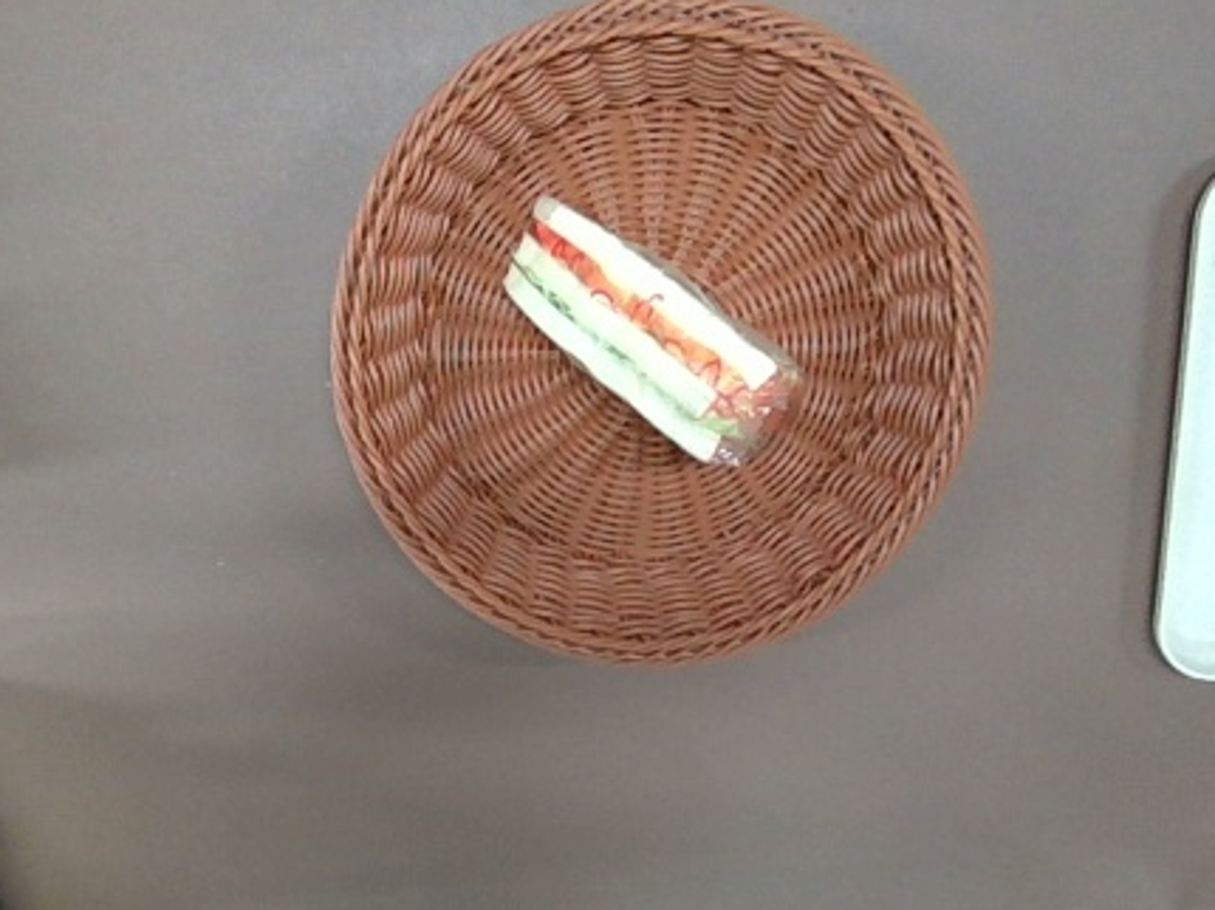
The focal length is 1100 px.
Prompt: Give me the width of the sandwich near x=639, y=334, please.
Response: I'd put it at 52mm.

